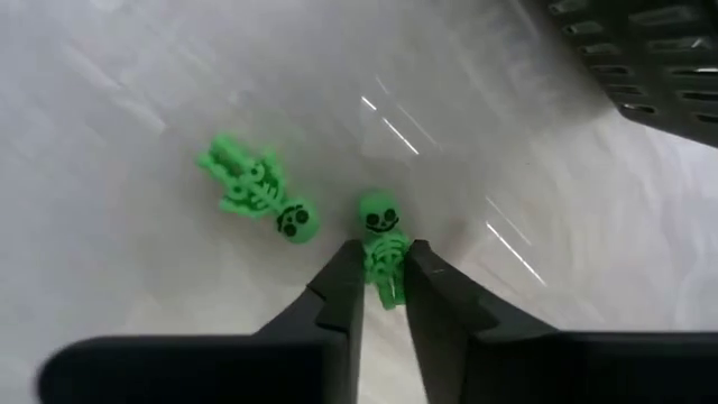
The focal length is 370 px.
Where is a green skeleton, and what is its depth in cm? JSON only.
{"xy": [383, 238], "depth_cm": 10.1}
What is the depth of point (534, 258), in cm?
12.0
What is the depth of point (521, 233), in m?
0.12
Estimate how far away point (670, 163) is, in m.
0.12
